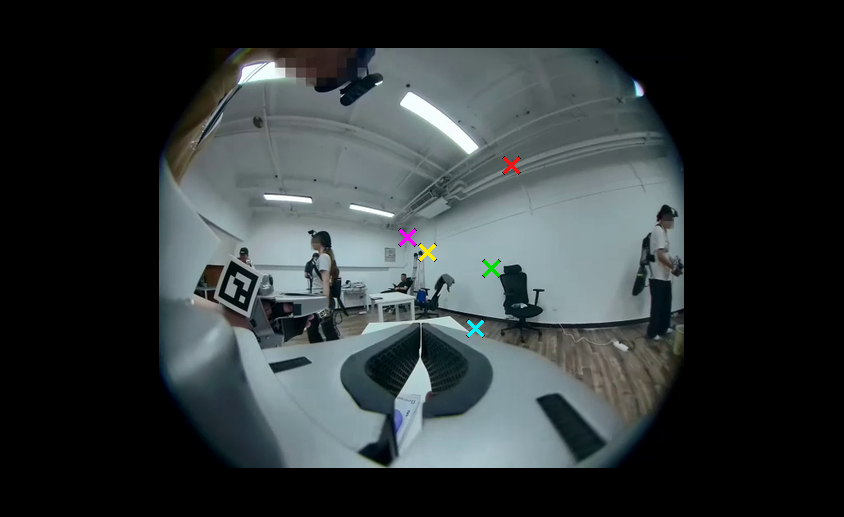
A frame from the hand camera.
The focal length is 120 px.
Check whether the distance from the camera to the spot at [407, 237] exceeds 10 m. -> nope
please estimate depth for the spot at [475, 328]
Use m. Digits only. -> 2.13
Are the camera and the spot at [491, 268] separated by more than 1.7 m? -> yep
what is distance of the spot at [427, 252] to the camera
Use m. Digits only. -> 4.05
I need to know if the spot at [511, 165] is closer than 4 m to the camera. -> yep
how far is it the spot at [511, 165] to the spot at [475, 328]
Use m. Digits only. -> 3.02
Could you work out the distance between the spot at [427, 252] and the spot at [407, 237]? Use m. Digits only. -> 1.47
